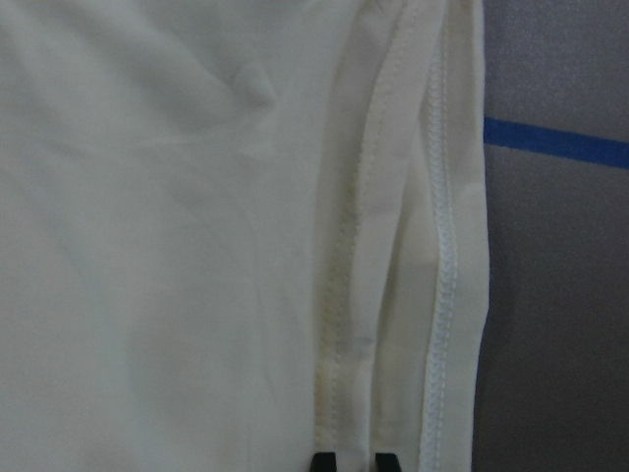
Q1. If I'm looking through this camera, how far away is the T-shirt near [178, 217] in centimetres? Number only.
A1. 17.2

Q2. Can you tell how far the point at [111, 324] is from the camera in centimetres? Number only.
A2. 16.7

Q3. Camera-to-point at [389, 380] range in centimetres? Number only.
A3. 16.0

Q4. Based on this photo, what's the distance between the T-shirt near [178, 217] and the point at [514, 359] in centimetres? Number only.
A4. 13.3

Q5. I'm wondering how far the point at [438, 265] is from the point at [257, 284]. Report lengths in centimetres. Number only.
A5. 6.5

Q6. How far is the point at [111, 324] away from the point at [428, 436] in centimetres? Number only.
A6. 12.0

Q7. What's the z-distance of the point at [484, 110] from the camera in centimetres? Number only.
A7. 17.2

